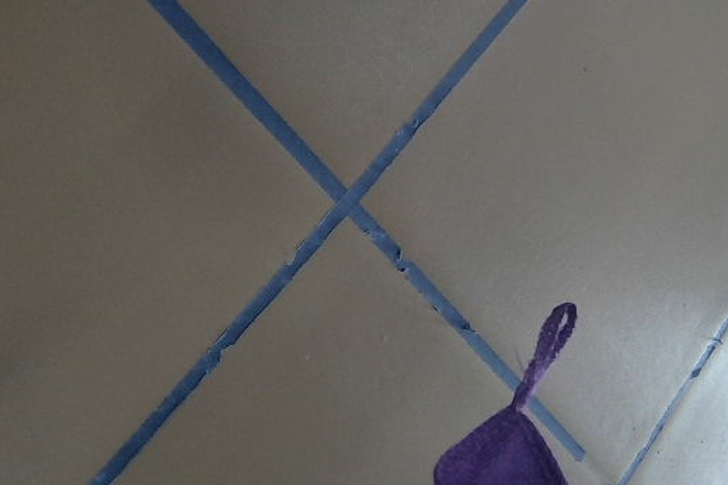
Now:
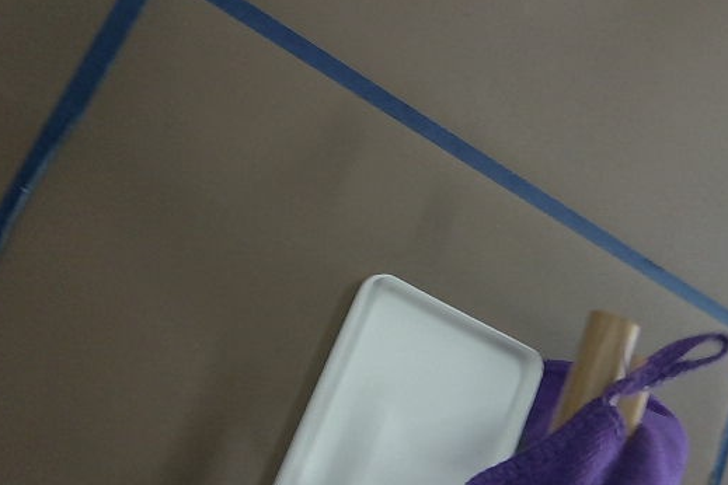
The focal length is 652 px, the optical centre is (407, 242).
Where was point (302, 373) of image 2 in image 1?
out of view
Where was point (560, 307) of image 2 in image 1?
[51, 46]
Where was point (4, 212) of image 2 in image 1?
out of view
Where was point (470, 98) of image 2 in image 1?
out of view
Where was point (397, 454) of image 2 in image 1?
out of view
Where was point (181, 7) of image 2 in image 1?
out of view
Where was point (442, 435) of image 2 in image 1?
out of view
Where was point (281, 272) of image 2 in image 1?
out of view
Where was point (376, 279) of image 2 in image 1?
out of view
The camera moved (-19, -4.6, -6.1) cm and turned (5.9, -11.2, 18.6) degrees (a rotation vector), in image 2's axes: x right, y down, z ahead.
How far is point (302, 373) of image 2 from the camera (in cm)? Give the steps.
Match in image 1: out of view, so can't triangulate
Depth by eye ≈ 29.7 cm
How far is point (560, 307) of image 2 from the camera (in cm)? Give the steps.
Match in image 1: (51, 46)
Lens distortion: small
With the camera's turn undone = (51, 46) rotated by (-5.9, 11.2, -18.6) degrees = (177, 221)
Parallax in x = 177 - 560 = -383 px
Pixels from centre = 177 - 407 = -230 px
Depth = (focal length × move right - pixels from centre × move ahead) / parallax = (652 × (-19) - (-230) × (-6.1)) / (-383) = (-12388 - 1403) / (-383) = -13791 / (-383) = 36.0 cm
